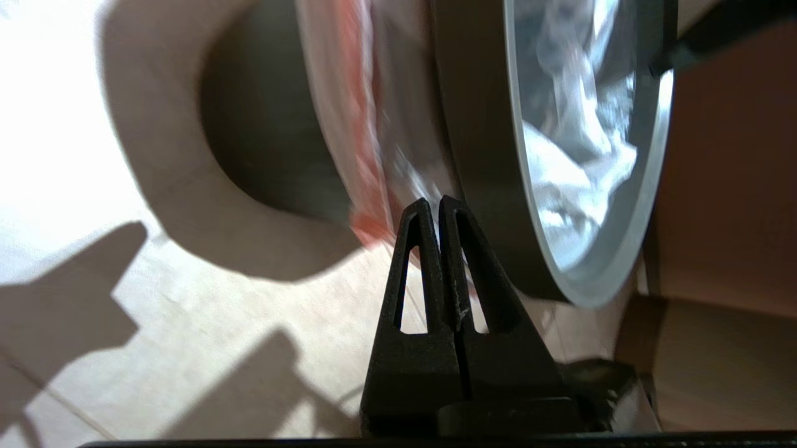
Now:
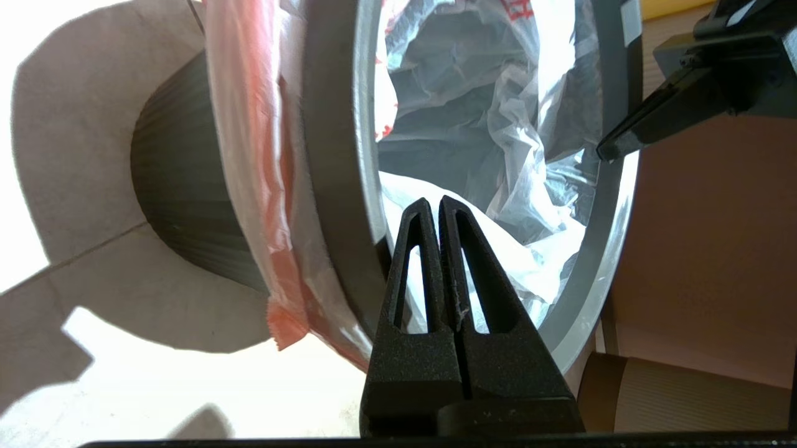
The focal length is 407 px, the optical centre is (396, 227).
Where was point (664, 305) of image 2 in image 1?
[712, 245]
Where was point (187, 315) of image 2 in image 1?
[256, 248]
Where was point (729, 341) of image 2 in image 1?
[783, 280]
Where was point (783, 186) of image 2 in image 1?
out of view
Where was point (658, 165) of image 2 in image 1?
[715, 96]
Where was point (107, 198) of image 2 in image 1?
[181, 141]
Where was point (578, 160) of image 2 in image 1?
[631, 82]
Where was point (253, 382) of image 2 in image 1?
[316, 309]
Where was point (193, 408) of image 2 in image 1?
[267, 330]
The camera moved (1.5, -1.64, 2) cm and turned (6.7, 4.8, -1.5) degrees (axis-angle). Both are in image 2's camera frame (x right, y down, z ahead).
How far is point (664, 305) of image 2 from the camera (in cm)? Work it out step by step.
In image 1: (712, 245)
Lens distortion: small
With the camera's turn undone = (712, 245) rotated by (-6.7, -4.8, 1.5) degrees = (663, 298)
Disparity in y = 298 − 305 = -7 px, too small to triangulate
Estimated depth ≈ 105.2 cm
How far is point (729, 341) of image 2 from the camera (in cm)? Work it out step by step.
In image 1: (783, 280)
Lens distortion: small
With the camera's turn undone = (783, 280) rotated by (-6.7, -4.8, 1.5) degrees = (728, 333)
Disparity in y = 333 − 341 = -8 px, too small to triangulate
Estimated depth ≈ 97.6 cm
